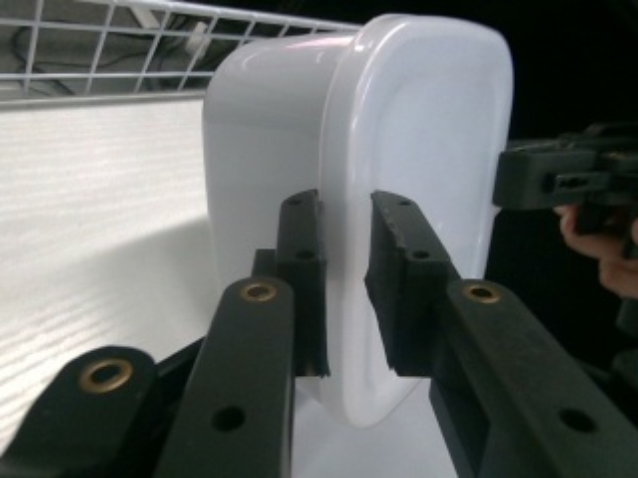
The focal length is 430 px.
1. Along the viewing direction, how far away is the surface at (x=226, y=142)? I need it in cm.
17.8
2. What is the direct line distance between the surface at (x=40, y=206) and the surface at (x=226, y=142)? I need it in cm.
26.1
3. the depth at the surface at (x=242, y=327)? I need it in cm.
6.5
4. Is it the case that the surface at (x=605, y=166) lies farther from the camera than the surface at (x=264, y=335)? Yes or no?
Yes
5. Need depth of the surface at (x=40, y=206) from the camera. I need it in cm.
35.5
